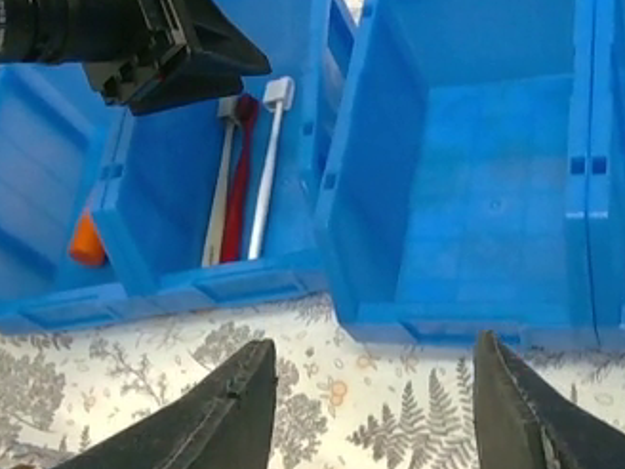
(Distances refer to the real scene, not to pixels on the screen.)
Prompt: What's the distance between point (122, 100) and point (279, 269)?
Response: I'd say 14.2 cm.

Prompt: What's the depth to point (576, 250)?
Response: Point (576, 250) sits about 37.0 cm away.

Prompt: At what distance from the camera does point (279, 269) appear?
Response: That's 49.4 cm.

Prompt: which is deeper point (201, 321) or point (534, 361)
Response: Point (201, 321) is farther.

Prompt: Where along the depth axis is point (122, 100), counting from the camera?
Response: Roughly 47.1 cm.

Prompt: Point (281, 214) — depth?
Response: Point (281, 214) sits about 58.8 cm away.

Prompt: Say the depth of point (107, 367).
Response: 58.8 cm from the camera.

Prompt: Based on this photo, what's the distance between point (534, 361) and point (576, 250)?
Response: 10.6 cm

